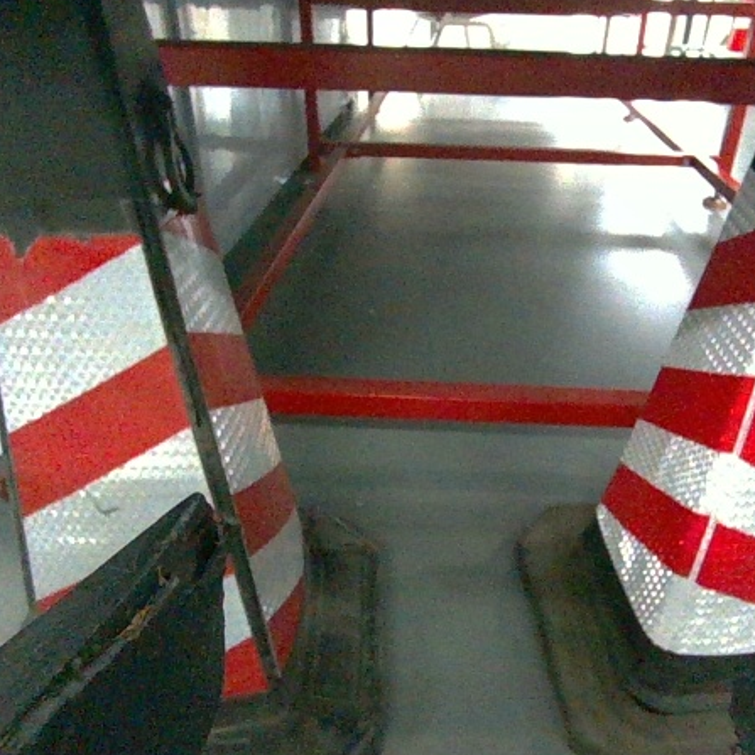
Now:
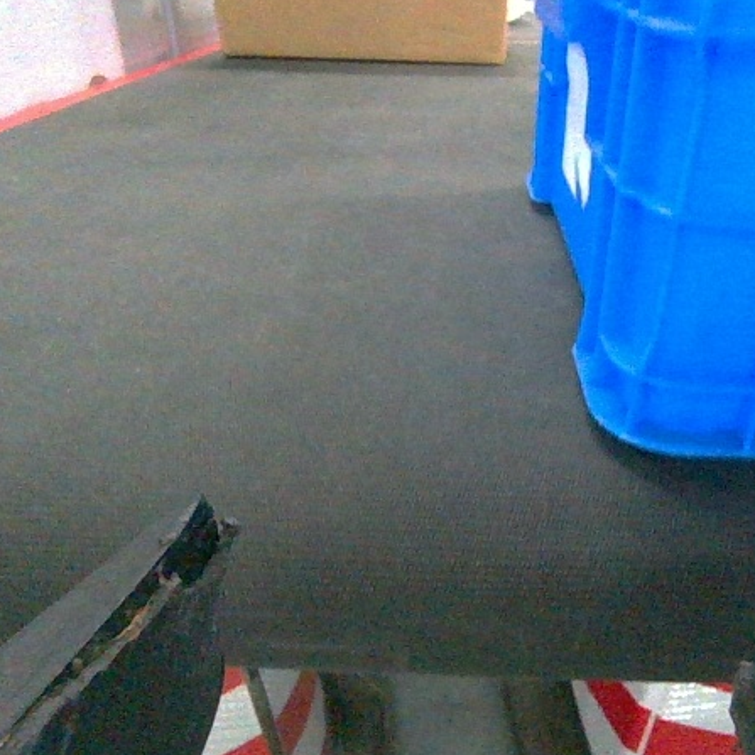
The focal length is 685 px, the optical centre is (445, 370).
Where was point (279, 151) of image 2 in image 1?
out of view
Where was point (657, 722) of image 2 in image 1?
[720, 530]
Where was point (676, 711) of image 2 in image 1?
[739, 513]
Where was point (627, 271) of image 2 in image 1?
out of view
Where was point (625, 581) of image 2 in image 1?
out of view
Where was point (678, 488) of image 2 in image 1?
out of view
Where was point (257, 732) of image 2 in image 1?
hidden
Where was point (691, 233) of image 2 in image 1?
out of view
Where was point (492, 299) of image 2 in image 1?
out of view
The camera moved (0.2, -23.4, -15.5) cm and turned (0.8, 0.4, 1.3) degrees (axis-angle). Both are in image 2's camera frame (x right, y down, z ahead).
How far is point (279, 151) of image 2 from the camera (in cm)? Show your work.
In image 1: out of view, so can't triangulate
Depth by eye ≈ 61.4 cm
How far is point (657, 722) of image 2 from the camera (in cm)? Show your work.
In image 1: (720, 530)
Lens distortion: small
Corrected for the turn = (720, 530) rotated by (-0.8, -0.4, -1.3) degrees = (719, 533)
Parallax in y = 533 − 722 = -189 px
Pixels from centre = 533 − 370 = 163 px
Depth = (focal length × move down − pixels from centre × move ahead) / parallax = (685 × (-23.4) − 163 × (-15.5)) / (-189) = (-16029 − (-2526.5)) / (-189) = -13502.5 / (-189) = 71.4 cm
